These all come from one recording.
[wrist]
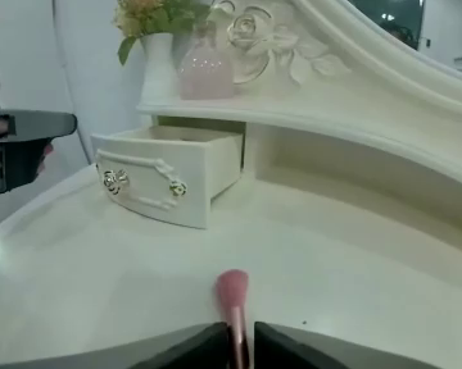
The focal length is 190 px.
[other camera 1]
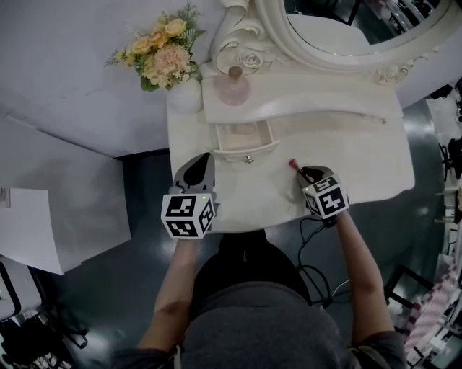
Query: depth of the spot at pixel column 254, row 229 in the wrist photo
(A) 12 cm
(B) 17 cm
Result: B
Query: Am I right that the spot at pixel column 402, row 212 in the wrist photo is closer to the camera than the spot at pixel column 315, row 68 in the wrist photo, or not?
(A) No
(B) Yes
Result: B
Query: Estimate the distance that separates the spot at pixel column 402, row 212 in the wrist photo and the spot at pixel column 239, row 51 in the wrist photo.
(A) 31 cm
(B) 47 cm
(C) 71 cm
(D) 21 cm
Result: A
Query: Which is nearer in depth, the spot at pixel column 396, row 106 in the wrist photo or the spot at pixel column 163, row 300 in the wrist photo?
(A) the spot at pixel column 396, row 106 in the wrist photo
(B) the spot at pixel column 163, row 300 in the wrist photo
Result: B
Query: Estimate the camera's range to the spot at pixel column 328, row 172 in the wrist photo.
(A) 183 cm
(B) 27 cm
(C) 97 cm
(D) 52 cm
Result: B
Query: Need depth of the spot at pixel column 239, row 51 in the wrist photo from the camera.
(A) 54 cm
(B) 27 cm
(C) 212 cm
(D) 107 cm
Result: B
